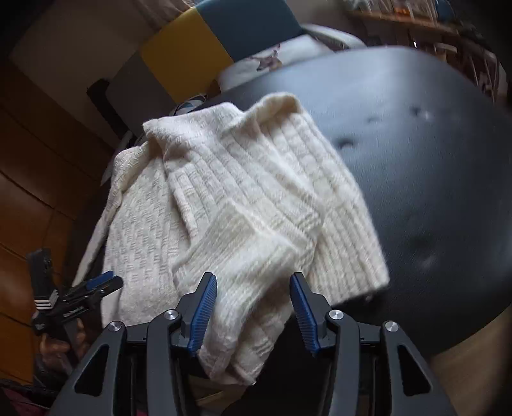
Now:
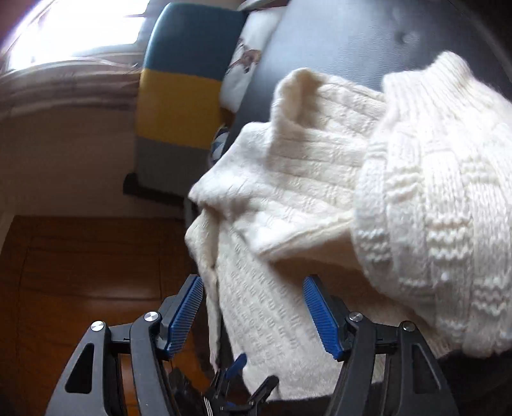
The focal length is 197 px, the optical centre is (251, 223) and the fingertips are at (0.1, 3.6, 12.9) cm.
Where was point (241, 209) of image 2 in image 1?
[178, 154]
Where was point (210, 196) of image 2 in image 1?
[161, 132]
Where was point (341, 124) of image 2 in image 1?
[286, 141]
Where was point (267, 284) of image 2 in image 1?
[164, 216]
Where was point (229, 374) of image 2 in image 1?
[90, 284]
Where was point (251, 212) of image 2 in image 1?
[184, 160]
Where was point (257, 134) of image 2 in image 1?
[229, 114]
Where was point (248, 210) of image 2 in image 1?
[183, 157]
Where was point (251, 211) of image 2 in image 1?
[184, 160]
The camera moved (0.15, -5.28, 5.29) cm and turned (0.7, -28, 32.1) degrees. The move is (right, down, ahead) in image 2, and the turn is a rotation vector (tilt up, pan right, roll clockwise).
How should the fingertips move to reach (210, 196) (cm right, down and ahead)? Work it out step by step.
Match in image 1: (161, 132)
Lens distortion: too large to triangulate
Depth ~ 34.3 cm
Right of the camera ~ -7.4 cm
Down from the camera ~ -4.8 cm
Offset = (right, down, depth) - fingertips = (-7.4, -4.8, 34.3) - (0.1, 3.6, 12.9) = (-7.5, -8.4, 21.4) cm
Between the fingers? no
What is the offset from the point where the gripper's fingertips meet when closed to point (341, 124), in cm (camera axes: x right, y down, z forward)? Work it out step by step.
Match in image 1: (286, 141)
Lens distortion: too large to triangulate
Depth ~ 13.6 cm
Right of the camera ~ 7.5 cm
Down from the camera ~ -8.1 cm
Offset = (right, down, depth) - fingertips = (7.5, -8.1, 13.6) - (0.1, 3.6, 12.9) = (7.4, -11.7, 0.7) cm
Between the fingers? no
